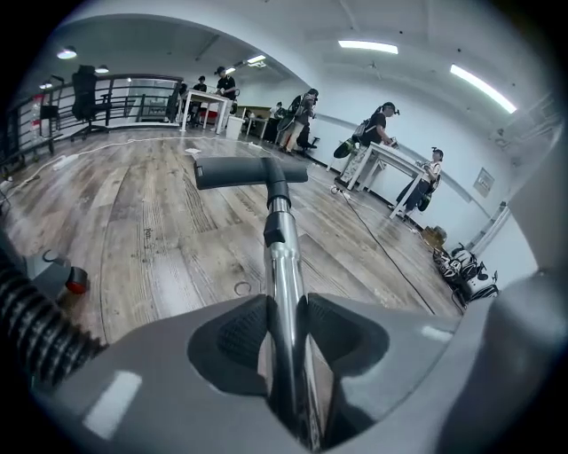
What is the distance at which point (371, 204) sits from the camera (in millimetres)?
1653

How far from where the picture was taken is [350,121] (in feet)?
8.84

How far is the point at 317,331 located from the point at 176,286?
0.25m

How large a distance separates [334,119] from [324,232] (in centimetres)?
406.1

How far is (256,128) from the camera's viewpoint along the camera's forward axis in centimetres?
416.6

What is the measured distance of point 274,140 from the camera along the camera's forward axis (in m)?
3.94

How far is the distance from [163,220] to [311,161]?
3605mm

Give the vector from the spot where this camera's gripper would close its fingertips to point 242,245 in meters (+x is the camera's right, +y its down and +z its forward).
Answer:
(-0.121, -0.014, 0.227)

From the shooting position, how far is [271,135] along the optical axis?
3.95 meters

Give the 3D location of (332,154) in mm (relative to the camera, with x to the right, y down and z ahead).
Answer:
(1279, -2098, 3334)

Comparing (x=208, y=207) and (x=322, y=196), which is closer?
(x=208, y=207)

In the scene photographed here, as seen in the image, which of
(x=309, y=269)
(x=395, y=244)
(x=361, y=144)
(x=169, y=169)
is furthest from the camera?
(x=361, y=144)

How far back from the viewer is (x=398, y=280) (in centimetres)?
46.0

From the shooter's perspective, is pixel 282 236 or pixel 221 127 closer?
pixel 282 236

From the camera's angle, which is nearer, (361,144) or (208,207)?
(208,207)

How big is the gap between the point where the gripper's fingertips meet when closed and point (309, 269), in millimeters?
255

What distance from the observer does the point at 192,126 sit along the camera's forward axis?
2.46 m

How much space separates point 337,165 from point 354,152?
1.72 metres

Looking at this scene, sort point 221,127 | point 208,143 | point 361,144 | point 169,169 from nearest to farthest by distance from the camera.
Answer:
point 169,169
point 208,143
point 361,144
point 221,127

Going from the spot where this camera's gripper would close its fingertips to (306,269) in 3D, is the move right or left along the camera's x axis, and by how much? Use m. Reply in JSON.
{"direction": "right", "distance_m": 0.047}

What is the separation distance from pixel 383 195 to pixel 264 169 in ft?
11.64

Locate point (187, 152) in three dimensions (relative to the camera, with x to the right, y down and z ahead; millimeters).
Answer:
(-731, -579, 779)

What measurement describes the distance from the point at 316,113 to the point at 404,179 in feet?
9.92

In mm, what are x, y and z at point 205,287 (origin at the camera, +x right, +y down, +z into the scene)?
(-152, 109, 218)

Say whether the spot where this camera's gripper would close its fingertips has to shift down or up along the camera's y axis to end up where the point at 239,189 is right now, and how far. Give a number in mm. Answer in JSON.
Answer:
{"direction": "up", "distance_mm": 238}

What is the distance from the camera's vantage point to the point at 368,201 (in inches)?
68.09

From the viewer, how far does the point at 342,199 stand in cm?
115.1
